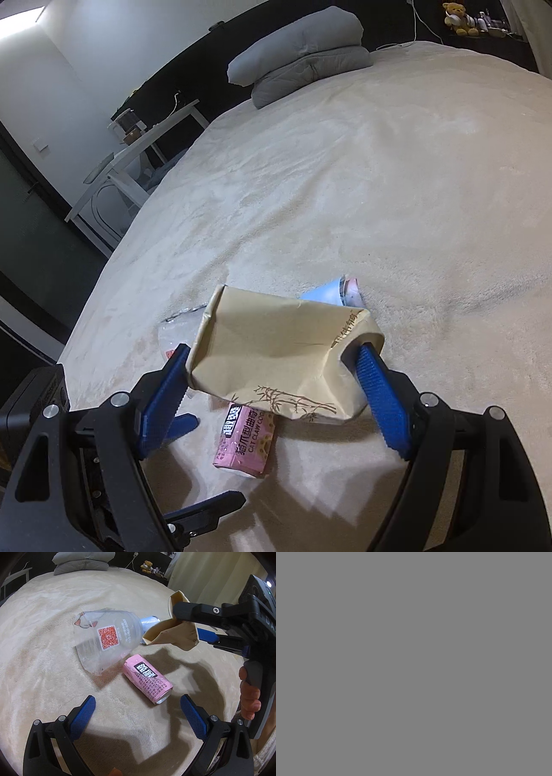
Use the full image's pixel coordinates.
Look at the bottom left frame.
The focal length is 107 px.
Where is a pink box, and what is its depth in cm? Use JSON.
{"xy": [148, 680], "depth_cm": 11.1}
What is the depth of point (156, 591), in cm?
46.8
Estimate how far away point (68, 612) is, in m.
0.157
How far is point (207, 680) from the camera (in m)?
0.181
